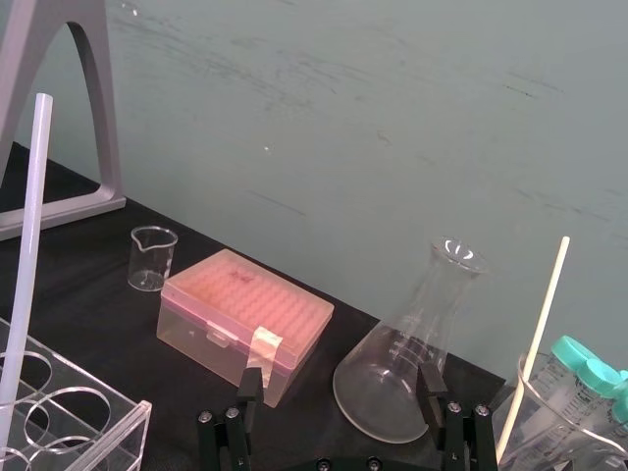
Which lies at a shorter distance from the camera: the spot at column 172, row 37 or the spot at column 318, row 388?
Closer: the spot at column 318, row 388
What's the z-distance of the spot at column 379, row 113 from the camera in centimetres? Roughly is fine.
It's roughly 61 centimetres from the lens.
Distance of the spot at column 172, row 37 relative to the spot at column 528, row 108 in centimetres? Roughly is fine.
I get 60 centimetres.
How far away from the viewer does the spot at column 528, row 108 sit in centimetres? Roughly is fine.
Maybe 55 centimetres.
